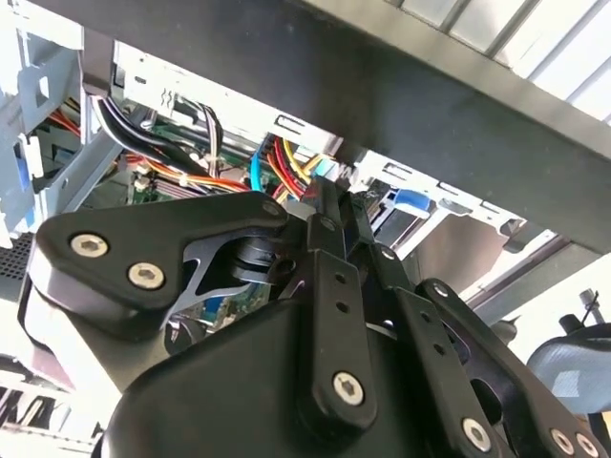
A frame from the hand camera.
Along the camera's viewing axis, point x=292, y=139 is 15 cm out.
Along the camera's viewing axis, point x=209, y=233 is 9 cm out.
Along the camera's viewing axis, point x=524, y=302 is 20 cm out.
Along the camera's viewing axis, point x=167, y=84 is 14 cm out.
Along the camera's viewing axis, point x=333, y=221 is 12 cm out.
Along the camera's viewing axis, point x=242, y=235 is 10 cm out.
